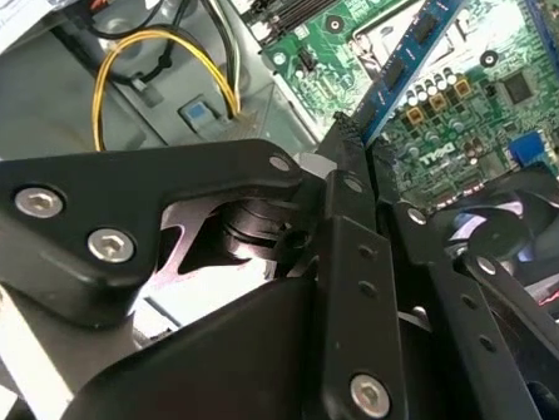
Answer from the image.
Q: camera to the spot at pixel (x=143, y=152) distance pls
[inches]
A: ~3.8 in
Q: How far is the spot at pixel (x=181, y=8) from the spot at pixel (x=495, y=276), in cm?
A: ~28.2 cm
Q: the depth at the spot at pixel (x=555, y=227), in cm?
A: ~26.1 cm
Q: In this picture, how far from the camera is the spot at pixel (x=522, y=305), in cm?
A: ~10.5 cm
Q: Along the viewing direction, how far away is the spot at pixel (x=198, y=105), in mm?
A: ~365 mm
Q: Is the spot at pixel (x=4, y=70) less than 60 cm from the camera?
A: yes
